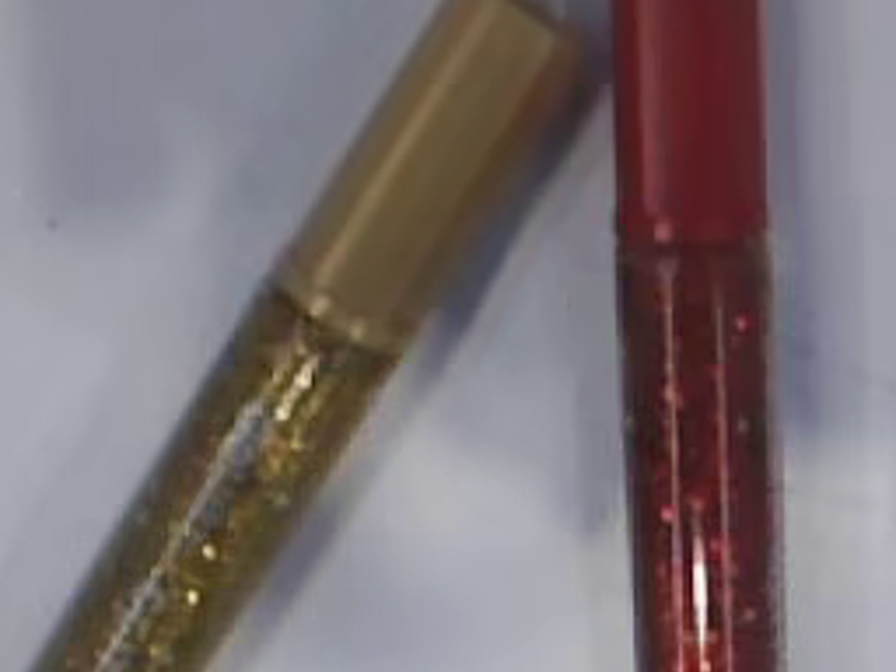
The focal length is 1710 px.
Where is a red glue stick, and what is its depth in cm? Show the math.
Location: (705, 558)
Opposite edges: (626, 504), (773, 500)
Apparent size = sqrt((773 - 626)**2 + (504 - 500)**2) = 147 px
True size ~ 1.4 cm
Distance from the camera = focal length * true size / apparent size = 1710 * 1.4 / 147 = 16.3 cm
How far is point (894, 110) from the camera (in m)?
0.16
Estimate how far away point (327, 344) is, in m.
0.15
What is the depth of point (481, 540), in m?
0.17
